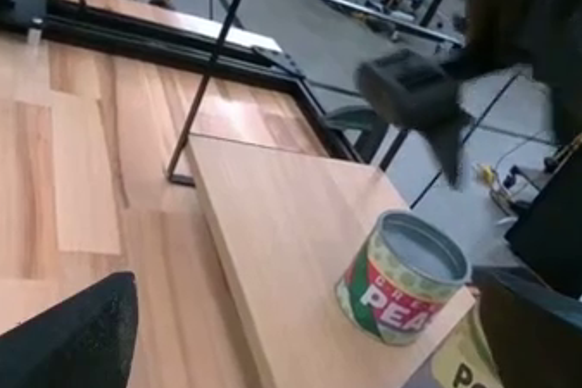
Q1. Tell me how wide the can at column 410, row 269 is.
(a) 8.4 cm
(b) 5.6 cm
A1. b

